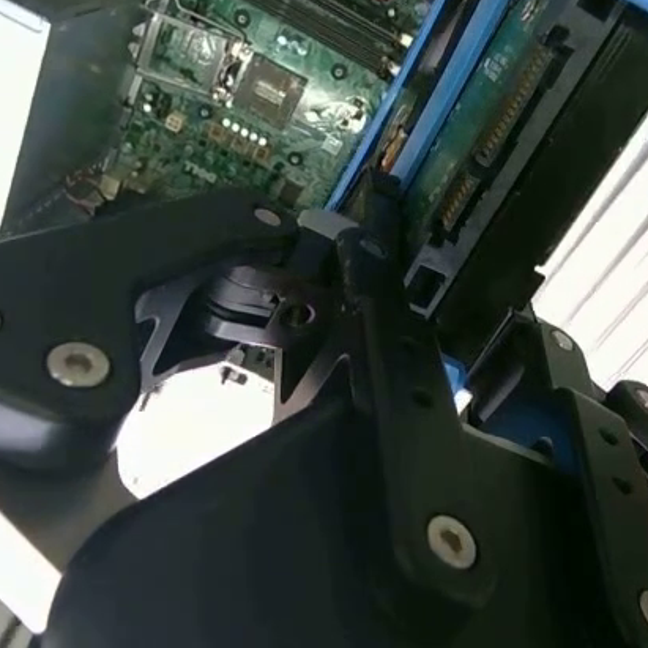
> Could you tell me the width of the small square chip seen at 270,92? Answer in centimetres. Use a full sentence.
To fit around the small square chip seen at 270,92, the fingers should spread 4.3cm.
